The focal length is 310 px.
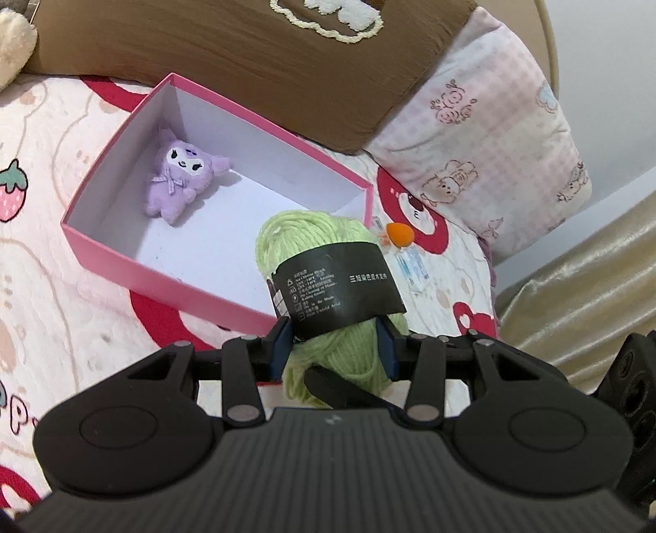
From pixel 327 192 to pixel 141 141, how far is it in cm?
25.5

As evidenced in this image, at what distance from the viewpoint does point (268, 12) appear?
0.299 metres

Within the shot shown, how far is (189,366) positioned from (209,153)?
1.171 feet

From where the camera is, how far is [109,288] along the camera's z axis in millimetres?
256

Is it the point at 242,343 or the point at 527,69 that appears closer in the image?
the point at 242,343

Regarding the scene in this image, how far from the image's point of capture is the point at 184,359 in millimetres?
80

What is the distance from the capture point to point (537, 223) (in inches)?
27.62

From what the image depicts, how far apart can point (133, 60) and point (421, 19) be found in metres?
0.413

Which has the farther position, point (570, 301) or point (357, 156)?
point (570, 301)

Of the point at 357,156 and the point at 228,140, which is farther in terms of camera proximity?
the point at 357,156

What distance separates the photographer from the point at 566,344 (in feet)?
2.485

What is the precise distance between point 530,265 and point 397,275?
82.4cm

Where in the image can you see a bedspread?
[49,286]

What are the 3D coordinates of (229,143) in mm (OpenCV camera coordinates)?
(-128, -140, 352)

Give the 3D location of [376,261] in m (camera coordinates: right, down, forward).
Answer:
(0.023, 0.003, 0.153)

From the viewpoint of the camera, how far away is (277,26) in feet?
1.036

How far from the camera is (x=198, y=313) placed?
0.294 metres

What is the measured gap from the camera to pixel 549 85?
1.343ft
